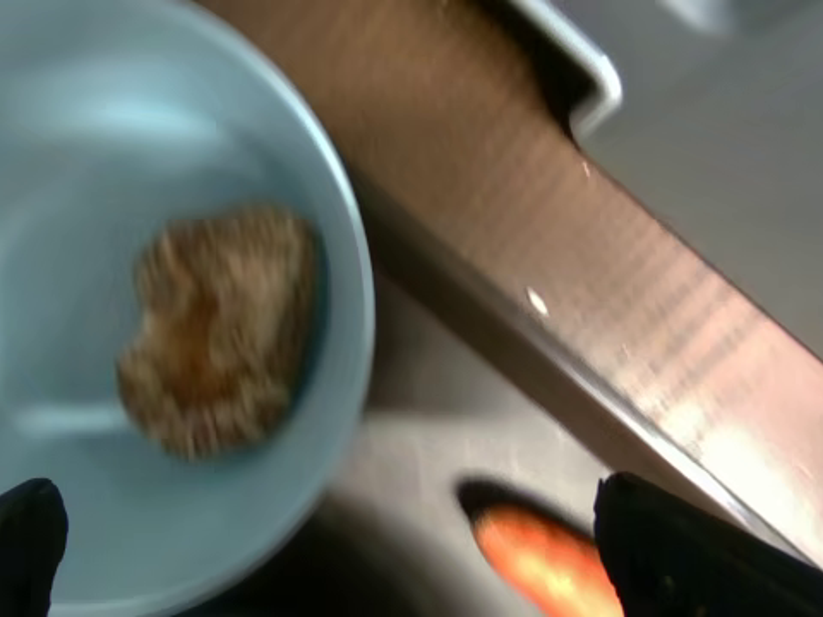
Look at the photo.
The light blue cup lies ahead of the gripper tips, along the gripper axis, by 7.1 centimeters.
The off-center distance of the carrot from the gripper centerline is 5.2 centimeters right.
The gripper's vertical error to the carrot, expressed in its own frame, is 4.1 centimeters down.
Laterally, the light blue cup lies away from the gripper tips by 7.9 centimeters left.
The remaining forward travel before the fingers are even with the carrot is 2.3 centimeters.
